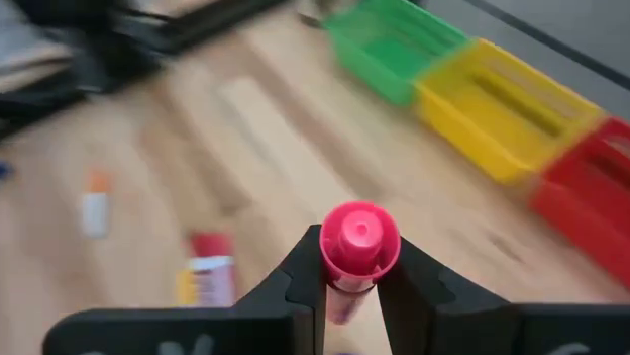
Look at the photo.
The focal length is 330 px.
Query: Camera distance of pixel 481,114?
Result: 39.5 centimeters
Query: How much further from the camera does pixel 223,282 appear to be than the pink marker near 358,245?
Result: 23.3 centimeters
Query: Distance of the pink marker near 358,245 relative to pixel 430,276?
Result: 1.6 centimeters
